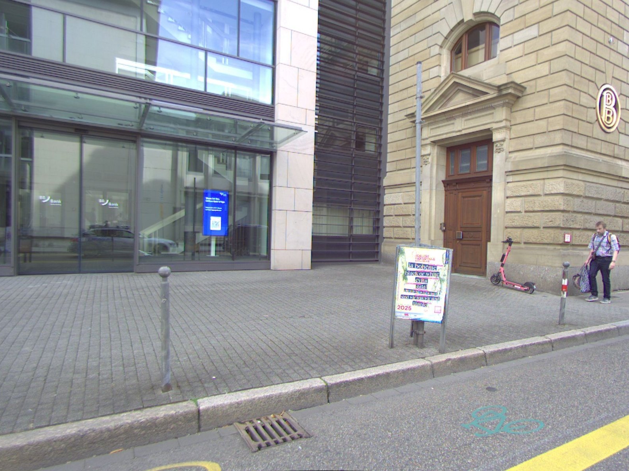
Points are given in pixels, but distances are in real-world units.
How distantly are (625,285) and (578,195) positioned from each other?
3.35 metres

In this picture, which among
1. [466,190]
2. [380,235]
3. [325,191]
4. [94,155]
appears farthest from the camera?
[94,155]

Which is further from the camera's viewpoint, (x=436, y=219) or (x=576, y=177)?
(x=436, y=219)

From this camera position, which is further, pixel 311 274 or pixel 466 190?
pixel 466 190

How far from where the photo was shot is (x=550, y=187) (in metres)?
9.20

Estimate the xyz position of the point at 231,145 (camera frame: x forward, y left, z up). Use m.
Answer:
(10.95, 2.32, 2.42)

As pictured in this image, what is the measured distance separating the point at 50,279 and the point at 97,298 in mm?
2510

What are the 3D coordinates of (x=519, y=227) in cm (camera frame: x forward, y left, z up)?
(991, -534, 20)

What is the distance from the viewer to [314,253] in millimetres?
13148

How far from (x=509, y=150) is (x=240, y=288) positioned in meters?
7.80

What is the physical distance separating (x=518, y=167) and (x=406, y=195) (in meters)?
3.92

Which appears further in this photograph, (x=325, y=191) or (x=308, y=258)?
(x=325, y=191)

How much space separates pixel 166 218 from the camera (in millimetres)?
29252

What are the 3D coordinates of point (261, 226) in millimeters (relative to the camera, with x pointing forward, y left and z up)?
(11670, 1586, 265)

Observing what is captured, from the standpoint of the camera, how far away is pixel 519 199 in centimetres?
992

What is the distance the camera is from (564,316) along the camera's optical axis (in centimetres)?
669

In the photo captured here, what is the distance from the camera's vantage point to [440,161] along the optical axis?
1245cm

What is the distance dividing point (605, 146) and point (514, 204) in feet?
10.2

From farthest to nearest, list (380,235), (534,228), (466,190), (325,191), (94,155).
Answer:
(94,155) > (380,235) > (325,191) > (466,190) > (534,228)

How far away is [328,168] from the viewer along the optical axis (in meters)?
13.2

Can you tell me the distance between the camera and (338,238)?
1356 centimetres

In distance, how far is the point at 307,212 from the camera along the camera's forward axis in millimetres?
11765

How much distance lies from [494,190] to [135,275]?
9.31 meters
